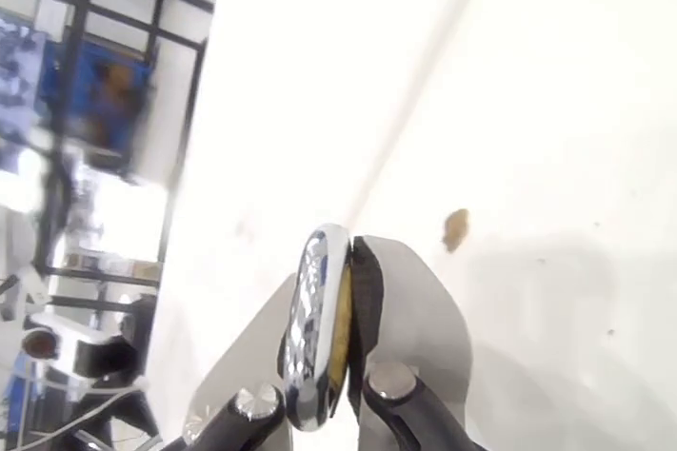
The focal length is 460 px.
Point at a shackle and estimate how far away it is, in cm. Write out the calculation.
Pixel: (310, 332)
Edges: (303, 430), (330, 224)
Size in the image = √((330 - 303)² + (430 - 224)²) = 208 px
Actual size ≈ 4.4 cm
Distance = focal length × actual size / size in the image = 460 × 4.4 / 208 = 9.7 cm
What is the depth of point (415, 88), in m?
0.18
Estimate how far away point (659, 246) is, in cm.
9.9
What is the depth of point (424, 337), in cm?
9.7
